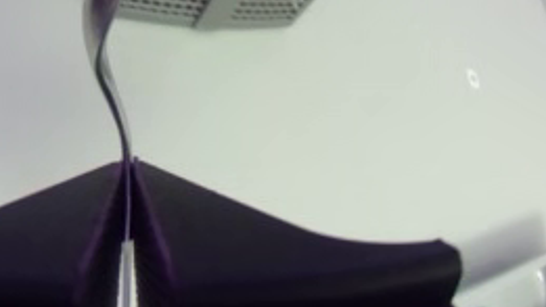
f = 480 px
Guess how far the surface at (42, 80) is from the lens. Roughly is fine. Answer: 25 cm
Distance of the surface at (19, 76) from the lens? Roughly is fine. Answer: 25 cm
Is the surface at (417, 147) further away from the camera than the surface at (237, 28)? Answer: yes
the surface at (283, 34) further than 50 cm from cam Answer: no
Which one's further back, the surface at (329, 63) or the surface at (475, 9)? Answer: the surface at (475, 9)
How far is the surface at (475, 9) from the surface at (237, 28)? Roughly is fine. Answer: 32 cm
